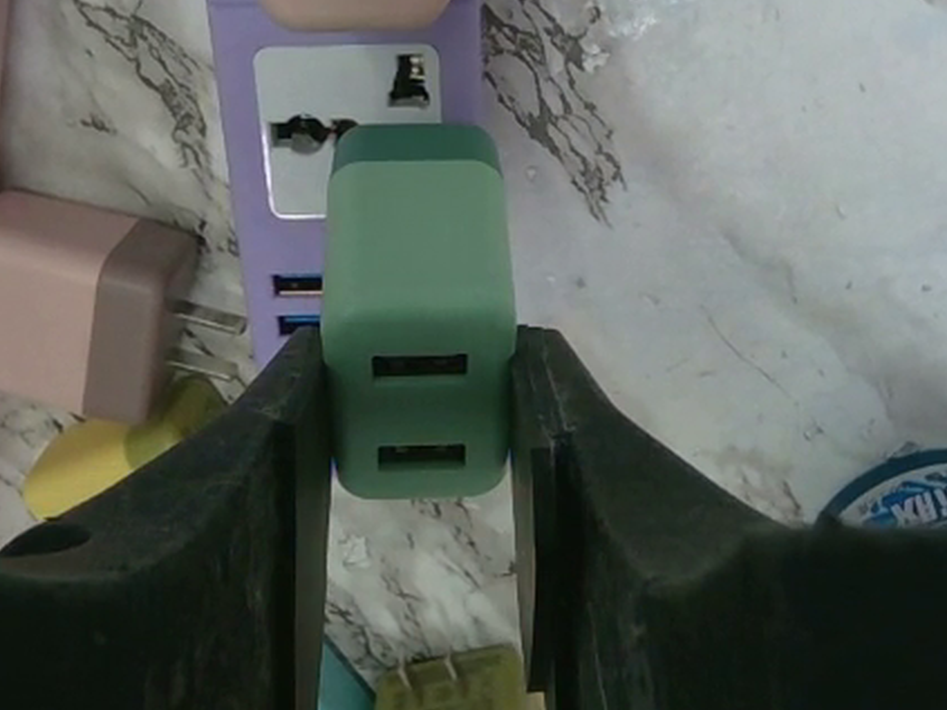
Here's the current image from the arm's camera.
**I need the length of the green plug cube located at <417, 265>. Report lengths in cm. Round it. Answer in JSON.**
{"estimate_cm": 6}

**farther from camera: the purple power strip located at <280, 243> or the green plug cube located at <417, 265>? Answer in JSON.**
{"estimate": "purple power strip"}

